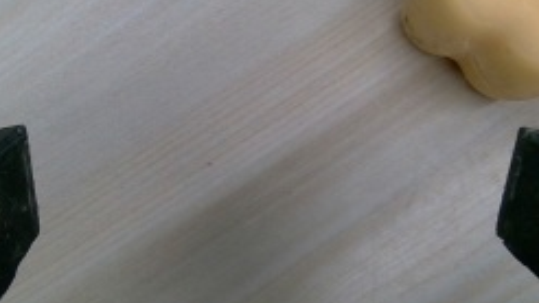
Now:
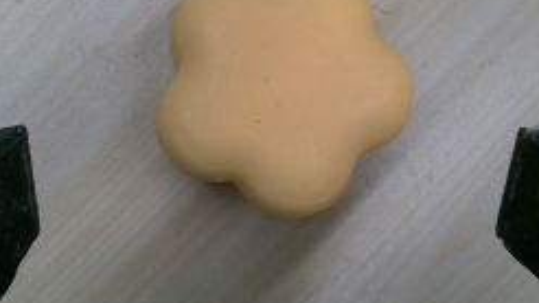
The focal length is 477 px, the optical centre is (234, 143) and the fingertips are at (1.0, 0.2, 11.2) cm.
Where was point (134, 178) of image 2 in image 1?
[357, 50]
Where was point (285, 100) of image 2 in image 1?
out of view
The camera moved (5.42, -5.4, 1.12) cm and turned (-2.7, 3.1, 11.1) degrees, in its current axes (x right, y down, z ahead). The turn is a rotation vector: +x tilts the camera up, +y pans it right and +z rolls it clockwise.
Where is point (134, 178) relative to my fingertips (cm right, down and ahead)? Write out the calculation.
In image 1: (357, 50)
Lens distortion: small
Corrected for the turn = (357, 50) rotated by (2.7, -3.1, -11.1) degrees = (309, 8)
Shift in x = 309 − 134 = 175 px
Pixels from centre = 309 − 234 = 75 px
Depth = (focal length × move right − pixels from centre × move ahead) / shift = (477 × 5.42 − 75 × 1.12) / 175 = (2585.34 − 84) / 175 = 2501.34 / 175 = 14.3 cm
Right of the camera = (x − centre x) × depth / focal length = (134 − 234) × 14.3 / 477 = -3.0 cm
Down from the camera = (y − centre y) × depth / focal length = (178 − 143) × 14.3 / 477 = 1.0 cm
From the fingertips = (right, down, depth) − fingertips = (-3.0, 1.0, 14.3) − (1.0, 0.2, 11.2) = (-4.0, 0.8, 3.1) cm
Is that point where the fingertips would close? no
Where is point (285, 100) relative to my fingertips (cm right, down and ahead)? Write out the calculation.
In image 1: out of view, so can't triangulate
Depth ≈ 11.1 cm
Right of the camera = (x − centre x) × depth / focal length = (285 − 234) × 11.1 / 477 = 1.2 cm
Down from the camera = (y − centre y) × depth / focal length = (100 − 143) × 11.1 / 477 = -1.0 cm
From the fingertips = (right, down, depth) − fingertips = (1.2, -1.0, 11.1) − (1.0, 0.2, 11.2) = (0.2, -1.2, -0.1) cm
Is that point where the fingertips would close? maybe
